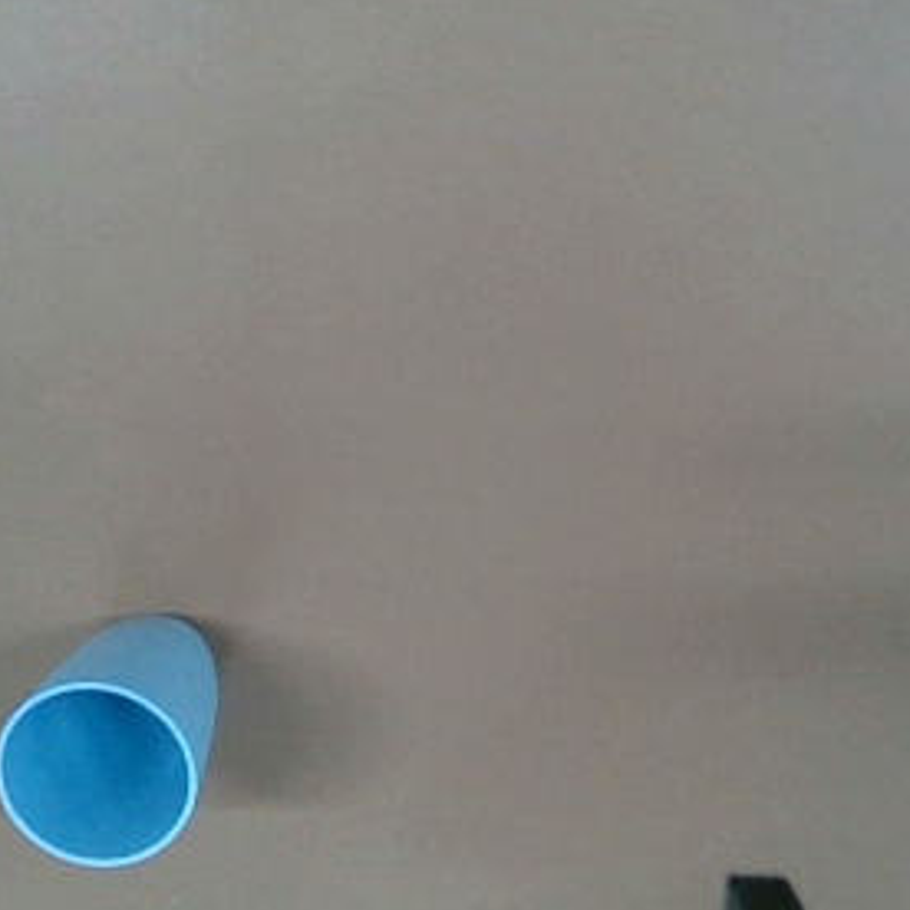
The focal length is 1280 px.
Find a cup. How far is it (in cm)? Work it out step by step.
Location: (100, 756)
Edge pixels: (28, 839), (210, 658)
Apparent size = sqrt((210 - 28)^2 + (839 - 658)^2) = 257 px
True size ≈ 10.4 cm
Depth = focal length * true size / apparent size = 1280 * 10.4 / 257 = 51.8 cm
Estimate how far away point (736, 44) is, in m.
0.526
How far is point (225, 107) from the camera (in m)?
0.534
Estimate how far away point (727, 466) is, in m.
0.567
